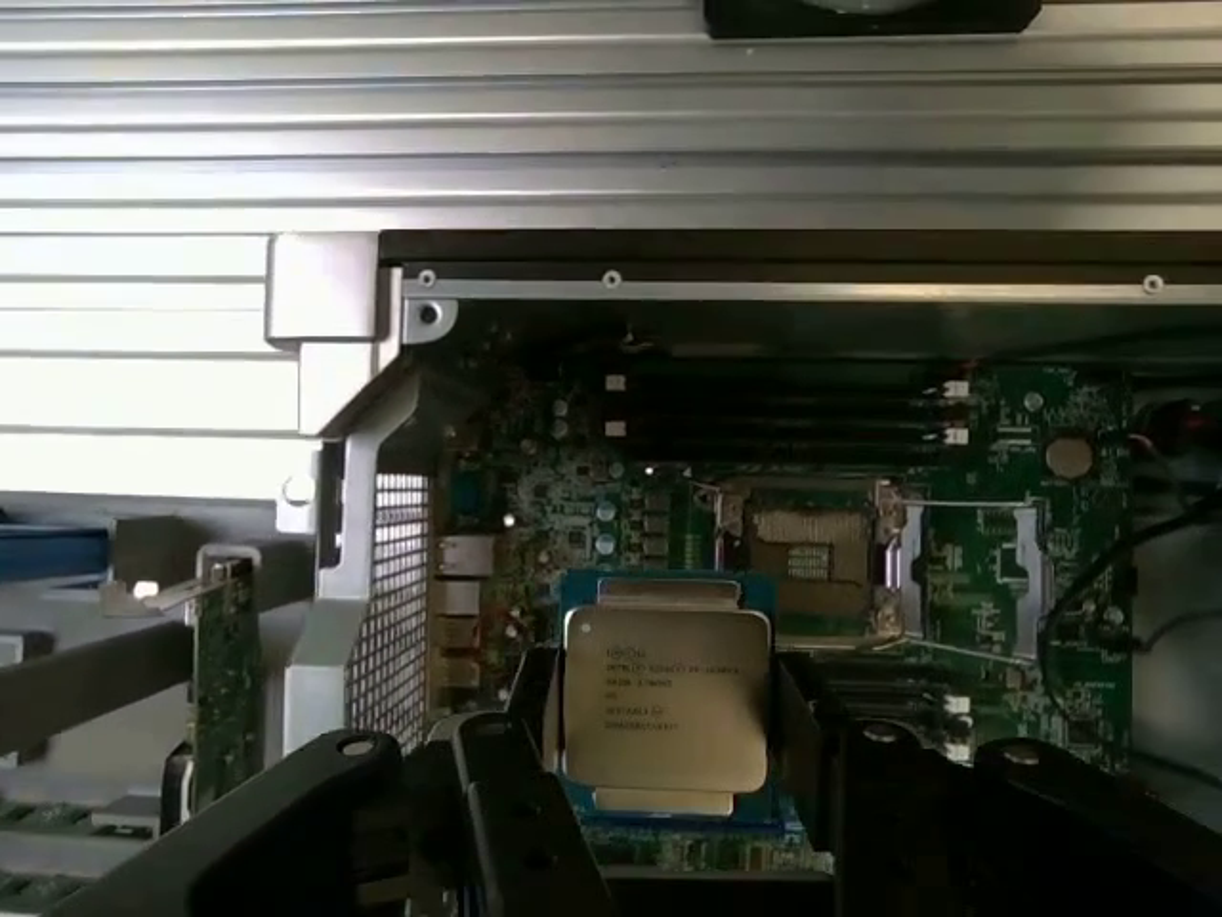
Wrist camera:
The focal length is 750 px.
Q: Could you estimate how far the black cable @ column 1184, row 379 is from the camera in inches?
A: 13.7
